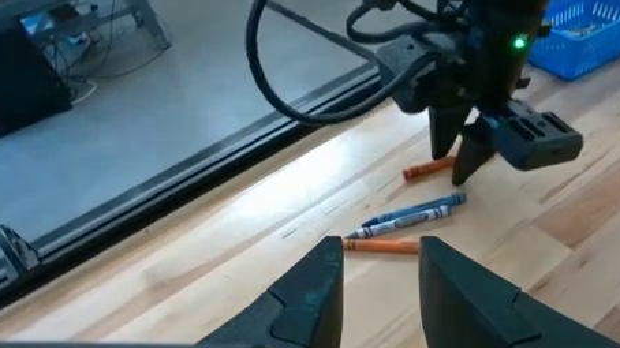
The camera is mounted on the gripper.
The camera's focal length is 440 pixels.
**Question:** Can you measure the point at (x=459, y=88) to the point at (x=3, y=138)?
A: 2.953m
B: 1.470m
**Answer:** A

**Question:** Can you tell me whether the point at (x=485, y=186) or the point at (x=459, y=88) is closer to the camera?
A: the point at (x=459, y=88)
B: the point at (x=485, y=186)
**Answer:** A

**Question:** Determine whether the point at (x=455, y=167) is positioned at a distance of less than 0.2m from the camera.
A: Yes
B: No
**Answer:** B

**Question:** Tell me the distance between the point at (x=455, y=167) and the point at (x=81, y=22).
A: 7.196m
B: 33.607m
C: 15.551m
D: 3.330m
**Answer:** D

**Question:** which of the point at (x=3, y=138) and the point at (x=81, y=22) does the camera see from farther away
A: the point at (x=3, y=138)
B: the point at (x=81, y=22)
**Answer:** B

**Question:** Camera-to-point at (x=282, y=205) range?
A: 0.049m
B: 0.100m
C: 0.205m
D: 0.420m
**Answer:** D

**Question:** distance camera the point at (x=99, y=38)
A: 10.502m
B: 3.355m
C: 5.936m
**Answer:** B

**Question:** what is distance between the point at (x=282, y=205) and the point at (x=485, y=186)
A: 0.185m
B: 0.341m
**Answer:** A

